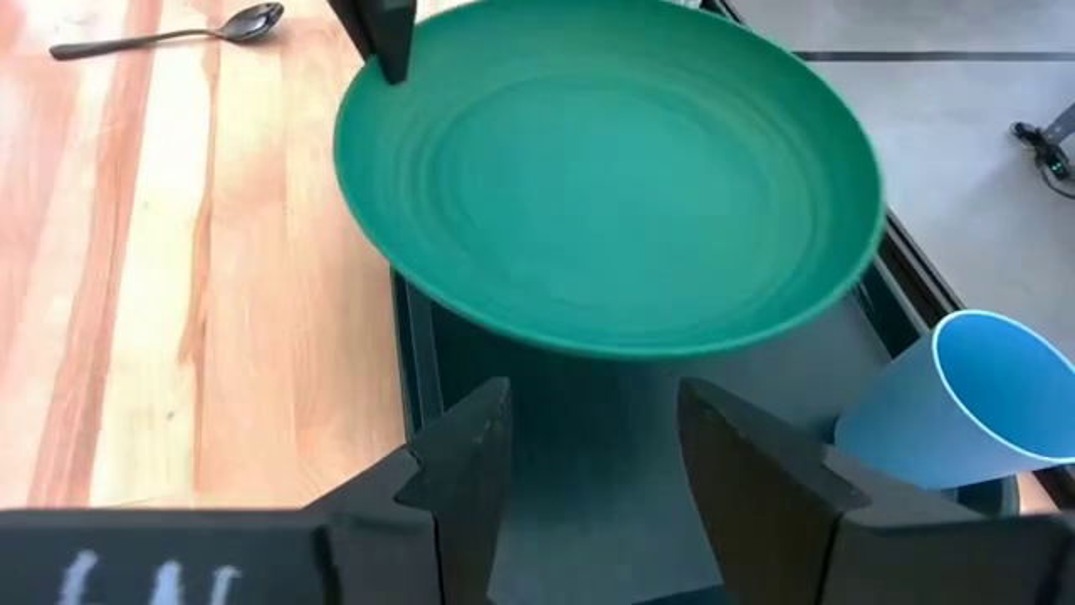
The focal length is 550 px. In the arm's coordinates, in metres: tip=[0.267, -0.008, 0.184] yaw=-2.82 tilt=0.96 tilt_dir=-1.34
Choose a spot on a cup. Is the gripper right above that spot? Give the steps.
Cup: pixel (961, 420)
Spot straight below the gripper: (512, 561)
Gap right in the picture ≈ 0.199 m
Gap up in the picture ≈ 0.051 m
Picture right, in the arm's axes = (cos(yaw), sin(yaw)) = (cos(-2.82), sin(-2.82)) = (-0.949, -0.316)
Picture up, in the arm's axes = (-sin(yaw), cos(yaw)) = (0.316, -0.949)
Move = gap right · picture right + gap up · picture up = 0.199 · (-0.949, -0.316) + 0.051 · (0.316, -0.949) = (-0.173, -0.111) m
Target = tip + move = (0.267, -0.008) + (-0.173, -0.111) = (0.094, -0.119) m
Length of the move = √((-0.173)² + (-0.111)²) = 0.206 m
Lined up (within 0.02 m)? 0.206 ≥ 0.02, so no
